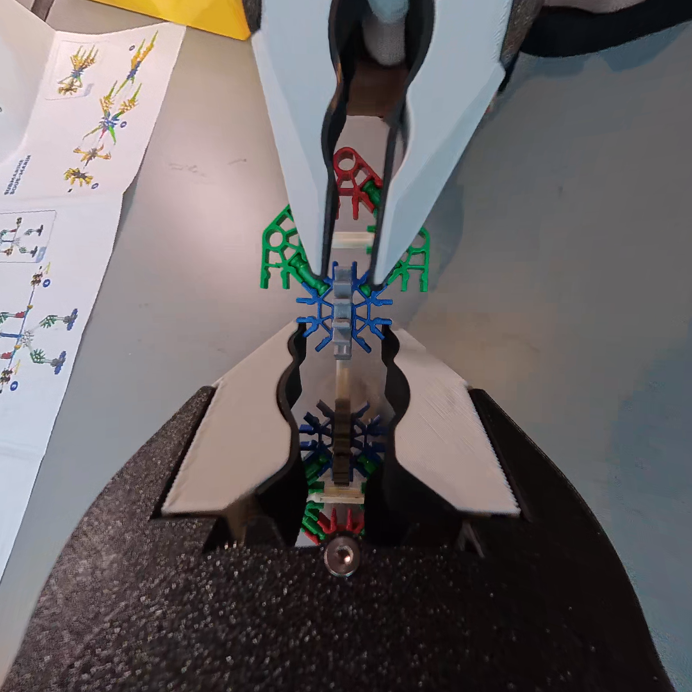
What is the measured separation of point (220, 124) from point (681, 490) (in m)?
0.344

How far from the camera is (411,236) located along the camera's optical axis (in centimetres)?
9.8

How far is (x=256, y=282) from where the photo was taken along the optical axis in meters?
0.198

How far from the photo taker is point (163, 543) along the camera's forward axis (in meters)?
0.056

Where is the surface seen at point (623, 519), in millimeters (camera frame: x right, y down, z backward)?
(113, 71, -125)

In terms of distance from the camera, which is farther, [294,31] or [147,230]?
[147,230]

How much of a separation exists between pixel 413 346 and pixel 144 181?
25.5 centimetres

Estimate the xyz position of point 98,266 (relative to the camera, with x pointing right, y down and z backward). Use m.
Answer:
(-0.179, -0.057, -0.232)

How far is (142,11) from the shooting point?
0.992 ft

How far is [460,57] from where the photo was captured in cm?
8.4

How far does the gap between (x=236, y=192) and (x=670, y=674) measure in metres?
0.318

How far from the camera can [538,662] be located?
40 millimetres

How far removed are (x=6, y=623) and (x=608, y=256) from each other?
373 mm

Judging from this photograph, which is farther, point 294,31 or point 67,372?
point 67,372

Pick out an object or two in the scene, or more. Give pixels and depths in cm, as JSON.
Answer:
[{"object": "folded instruction sheet", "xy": [53, 225], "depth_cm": 25.4}, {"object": "grey table", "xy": [583, 346], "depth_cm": 14.7}]

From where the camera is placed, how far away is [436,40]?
0.084 metres

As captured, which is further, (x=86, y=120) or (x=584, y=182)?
(x=86, y=120)

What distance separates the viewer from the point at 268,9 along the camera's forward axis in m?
0.085
